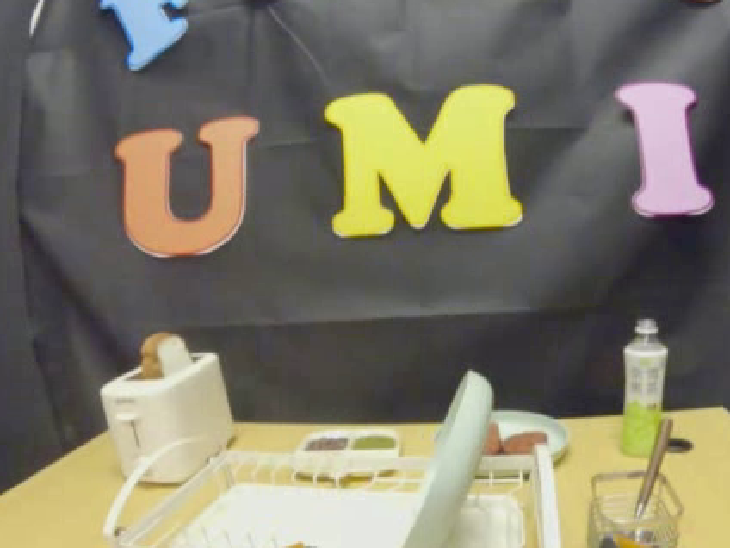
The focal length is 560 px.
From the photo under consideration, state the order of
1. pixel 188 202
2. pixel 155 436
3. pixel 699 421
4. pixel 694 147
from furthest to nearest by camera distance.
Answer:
pixel 188 202 > pixel 694 147 > pixel 699 421 > pixel 155 436

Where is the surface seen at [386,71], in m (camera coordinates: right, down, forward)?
(0.026, -0.451, 1.012)

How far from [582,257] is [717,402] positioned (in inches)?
17.03

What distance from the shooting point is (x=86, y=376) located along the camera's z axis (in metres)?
1.108

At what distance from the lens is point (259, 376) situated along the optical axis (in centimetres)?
106.6

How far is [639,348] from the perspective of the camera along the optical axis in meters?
0.674

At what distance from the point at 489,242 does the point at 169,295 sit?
0.641 m

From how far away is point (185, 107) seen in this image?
42.13 inches

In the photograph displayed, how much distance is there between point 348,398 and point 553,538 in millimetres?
702

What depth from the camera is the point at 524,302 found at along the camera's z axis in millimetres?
974

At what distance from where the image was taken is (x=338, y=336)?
3.407 ft

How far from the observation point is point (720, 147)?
0.891 m

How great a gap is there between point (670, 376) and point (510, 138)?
0.601m

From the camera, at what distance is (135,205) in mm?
1087

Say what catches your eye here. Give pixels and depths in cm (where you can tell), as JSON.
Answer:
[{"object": "pale green plate", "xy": [450, 467]}, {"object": "small clear basket", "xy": [620, 514]}, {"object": "white toaster", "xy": [167, 412], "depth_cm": 71.5}, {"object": "green bottle", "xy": [643, 390], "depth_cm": 66.6}, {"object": "white wire dish rack", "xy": [345, 541]}, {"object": "small tray", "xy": [348, 445]}]

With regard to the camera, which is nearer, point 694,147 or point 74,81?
point 694,147

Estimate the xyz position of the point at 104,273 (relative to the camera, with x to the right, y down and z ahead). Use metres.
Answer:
(-0.560, -0.017, 1.091)
